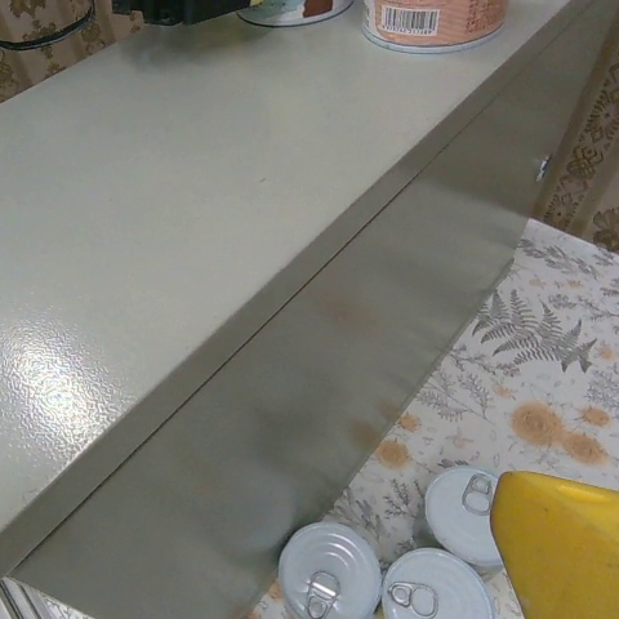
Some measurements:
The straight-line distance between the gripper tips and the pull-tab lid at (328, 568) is 32.5 centimeters.
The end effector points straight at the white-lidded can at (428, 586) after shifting 13.7 centimeters right and 25.6 centimeters down.
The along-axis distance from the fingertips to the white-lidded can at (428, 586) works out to 16.7 centimeters.
